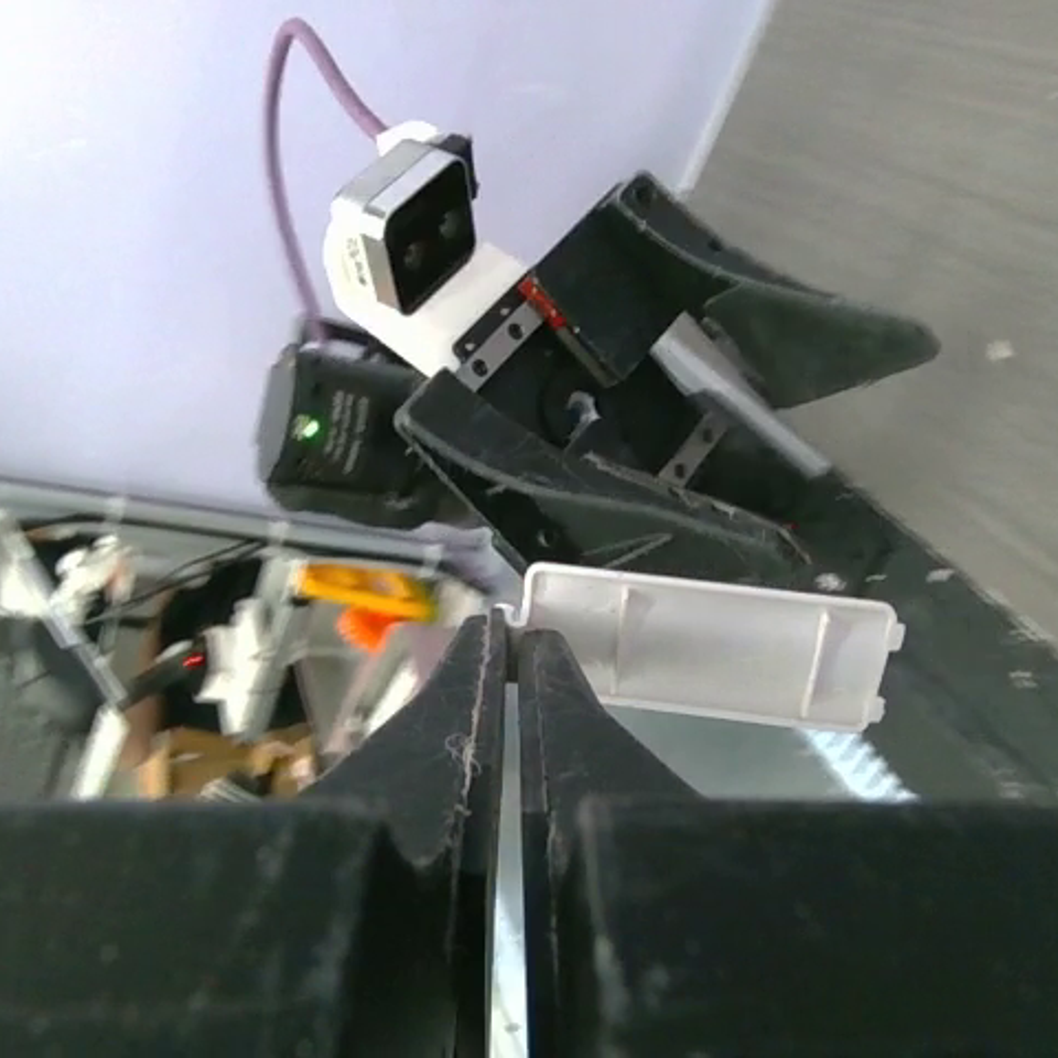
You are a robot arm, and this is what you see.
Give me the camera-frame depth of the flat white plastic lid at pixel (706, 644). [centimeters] 14.4 cm
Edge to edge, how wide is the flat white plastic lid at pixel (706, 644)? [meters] 0.021 m
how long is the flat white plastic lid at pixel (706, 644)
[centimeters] 5.3 cm
